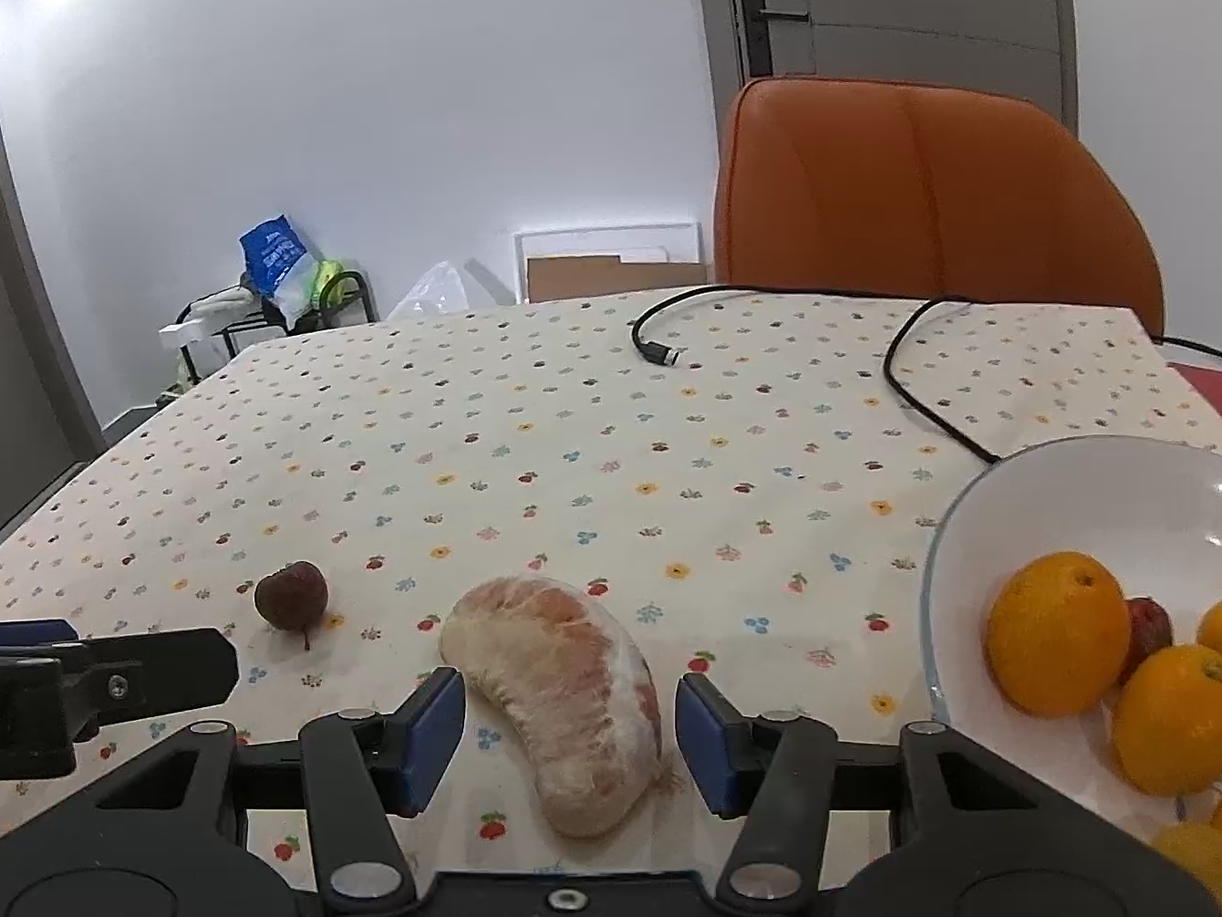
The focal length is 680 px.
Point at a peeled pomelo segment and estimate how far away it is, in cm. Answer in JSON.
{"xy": [576, 695], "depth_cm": 13.5}
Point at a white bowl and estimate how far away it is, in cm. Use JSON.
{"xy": [946, 558], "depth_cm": 15.1}
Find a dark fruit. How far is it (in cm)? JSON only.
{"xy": [291, 593], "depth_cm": 21.2}
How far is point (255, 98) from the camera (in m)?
1.497
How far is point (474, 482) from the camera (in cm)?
28.2
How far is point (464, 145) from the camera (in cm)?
148.7
